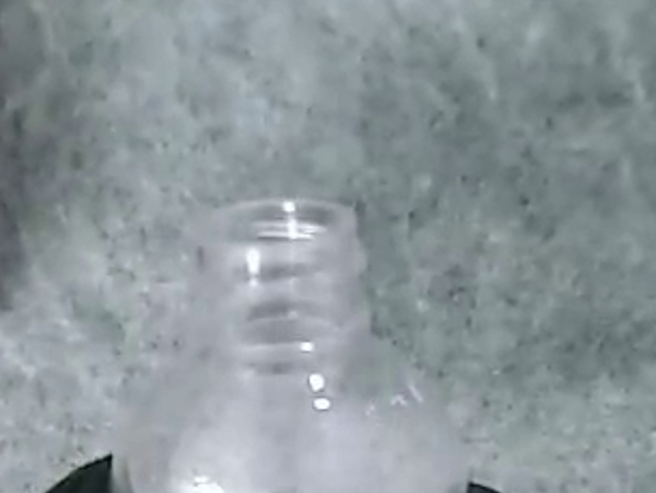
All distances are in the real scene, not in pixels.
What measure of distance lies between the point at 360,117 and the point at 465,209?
0.066ft

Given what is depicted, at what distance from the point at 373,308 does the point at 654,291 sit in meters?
0.041

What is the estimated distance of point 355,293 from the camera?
0.142 m

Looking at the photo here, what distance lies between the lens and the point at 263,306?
0.450ft

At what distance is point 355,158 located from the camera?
0.141 meters

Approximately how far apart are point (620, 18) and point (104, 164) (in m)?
0.074

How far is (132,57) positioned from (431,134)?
4.3 centimetres

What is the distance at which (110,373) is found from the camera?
0.147 meters

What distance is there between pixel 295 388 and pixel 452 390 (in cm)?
2.7

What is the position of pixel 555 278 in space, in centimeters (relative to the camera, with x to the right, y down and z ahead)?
(3.3, 0.5, 14.5)

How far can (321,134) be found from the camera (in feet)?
0.460

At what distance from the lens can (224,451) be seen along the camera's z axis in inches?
5.25

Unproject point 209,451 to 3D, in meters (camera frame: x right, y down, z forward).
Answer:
(-0.017, 0.029, 0.134)

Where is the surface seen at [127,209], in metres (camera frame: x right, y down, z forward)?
(-0.029, -0.005, 0.142)

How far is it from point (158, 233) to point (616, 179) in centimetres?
6.6

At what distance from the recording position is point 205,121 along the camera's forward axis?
14.0 cm

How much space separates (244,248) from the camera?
0.141 meters

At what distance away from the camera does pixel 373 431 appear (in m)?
0.136
